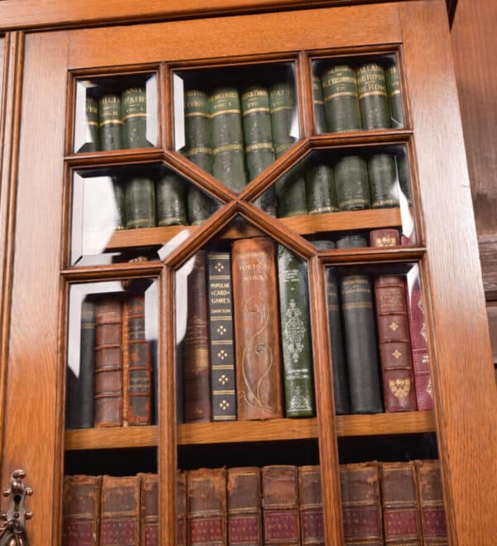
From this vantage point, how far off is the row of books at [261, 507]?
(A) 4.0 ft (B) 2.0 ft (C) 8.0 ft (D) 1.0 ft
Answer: A
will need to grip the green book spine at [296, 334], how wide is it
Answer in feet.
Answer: 0.1 ft.
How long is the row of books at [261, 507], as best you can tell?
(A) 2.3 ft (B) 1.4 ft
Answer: B
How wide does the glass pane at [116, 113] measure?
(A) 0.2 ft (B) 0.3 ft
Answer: B
